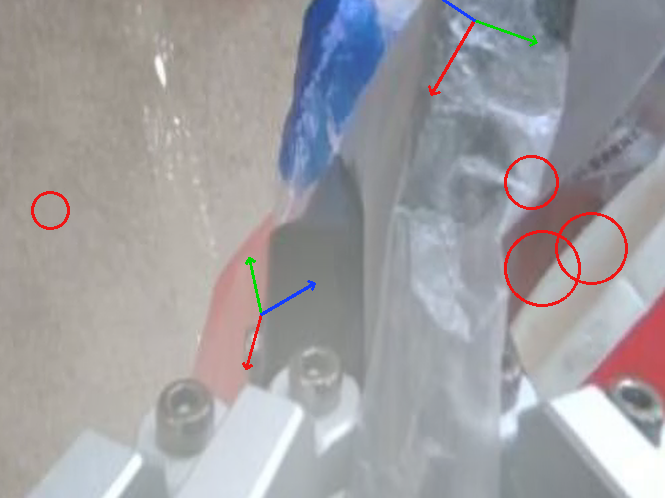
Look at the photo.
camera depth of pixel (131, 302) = 19.0 inches
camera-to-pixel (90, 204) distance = 19.2 inches
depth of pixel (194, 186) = 21.3 inches
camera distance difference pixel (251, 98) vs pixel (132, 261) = 4.3 inches
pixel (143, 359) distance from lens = 18.6 inches
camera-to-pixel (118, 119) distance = 20.7 inches
